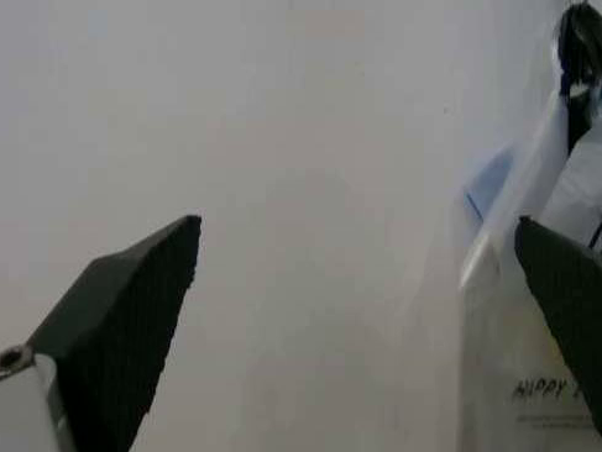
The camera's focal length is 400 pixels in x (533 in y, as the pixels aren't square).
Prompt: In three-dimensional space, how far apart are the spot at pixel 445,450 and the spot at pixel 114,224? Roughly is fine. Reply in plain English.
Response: They're about 0.40 m apart.

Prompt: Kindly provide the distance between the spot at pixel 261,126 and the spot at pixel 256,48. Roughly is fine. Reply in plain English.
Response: Roughly 0.06 m in a straight line.

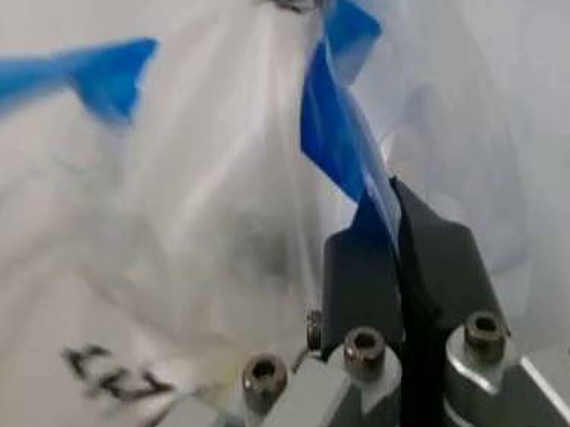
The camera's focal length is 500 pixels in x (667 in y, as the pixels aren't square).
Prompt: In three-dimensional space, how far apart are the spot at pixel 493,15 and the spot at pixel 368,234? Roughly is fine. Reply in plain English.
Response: They're about 0.21 m apart.

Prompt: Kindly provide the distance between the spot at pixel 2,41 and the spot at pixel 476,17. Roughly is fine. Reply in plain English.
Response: Roughly 0.57 m in a straight line.

